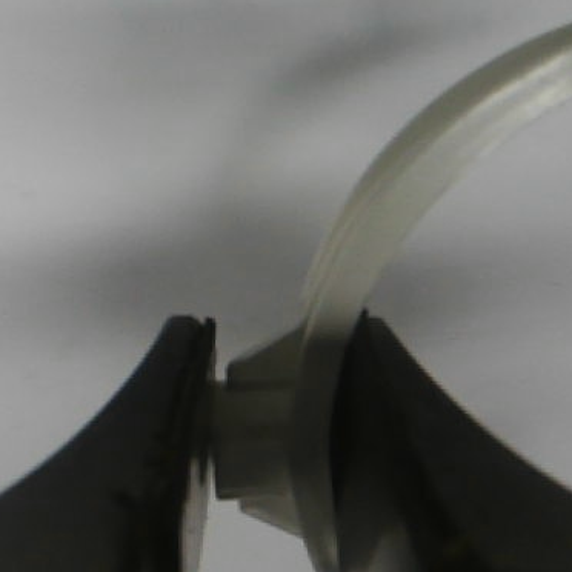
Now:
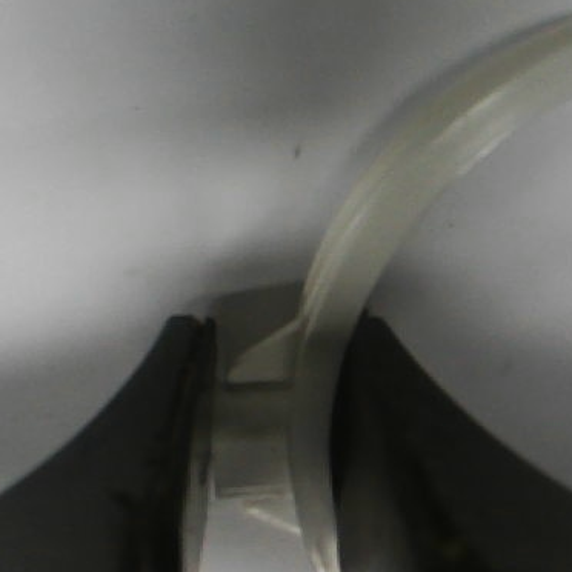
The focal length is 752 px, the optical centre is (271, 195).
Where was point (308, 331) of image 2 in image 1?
on the gripper
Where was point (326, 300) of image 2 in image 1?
moved
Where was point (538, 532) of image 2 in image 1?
on the gripper
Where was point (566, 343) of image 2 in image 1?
out of view
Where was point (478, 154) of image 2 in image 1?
moved
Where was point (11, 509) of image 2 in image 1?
on the gripper
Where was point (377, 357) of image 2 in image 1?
on the gripper
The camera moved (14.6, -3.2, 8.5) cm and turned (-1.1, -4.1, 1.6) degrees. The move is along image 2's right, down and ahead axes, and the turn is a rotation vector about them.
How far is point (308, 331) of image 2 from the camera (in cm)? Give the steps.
In image 1: it moves with the camera, so can't triangulate
Depth by eye: about 11.5 cm
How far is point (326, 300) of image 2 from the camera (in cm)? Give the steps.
In image 1: it moved, so can't triangulate
Depth by eye: about 11.4 cm
